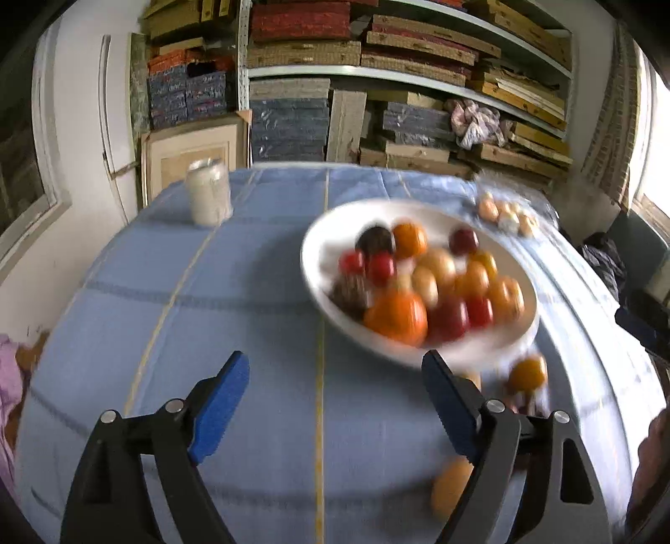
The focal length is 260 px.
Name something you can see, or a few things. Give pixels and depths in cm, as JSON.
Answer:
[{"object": "orange fruit", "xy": [528, 373], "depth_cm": 15.4}, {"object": "white bowl", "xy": [323, 268], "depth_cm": 25.0}, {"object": "pale jar", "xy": [208, 193], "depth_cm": 30.2}]

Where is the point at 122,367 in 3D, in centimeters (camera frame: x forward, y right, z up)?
(16.2, -19.2, -7.4)

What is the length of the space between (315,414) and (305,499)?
0.062 m

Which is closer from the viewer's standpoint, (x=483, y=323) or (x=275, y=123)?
(x=483, y=323)

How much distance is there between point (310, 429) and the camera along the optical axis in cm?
15.4

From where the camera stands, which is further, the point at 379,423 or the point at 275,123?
the point at 275,123

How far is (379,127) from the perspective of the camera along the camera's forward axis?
1135 millimetres

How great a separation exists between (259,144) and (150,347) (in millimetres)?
1223

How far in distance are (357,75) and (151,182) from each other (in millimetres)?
1165

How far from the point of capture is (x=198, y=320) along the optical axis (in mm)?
213

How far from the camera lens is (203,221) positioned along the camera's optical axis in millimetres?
326

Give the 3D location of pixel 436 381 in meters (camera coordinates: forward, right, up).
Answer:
(0.094, 0.040, -0.039)

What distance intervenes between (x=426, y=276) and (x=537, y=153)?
146.4cm

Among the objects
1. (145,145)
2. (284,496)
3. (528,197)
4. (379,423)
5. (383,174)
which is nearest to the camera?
(284,496)

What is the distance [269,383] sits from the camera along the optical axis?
17.7 centimetres

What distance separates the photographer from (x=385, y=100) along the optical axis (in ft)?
3.359

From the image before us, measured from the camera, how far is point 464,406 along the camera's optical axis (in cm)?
7.0

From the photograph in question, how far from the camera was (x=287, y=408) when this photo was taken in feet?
0.536
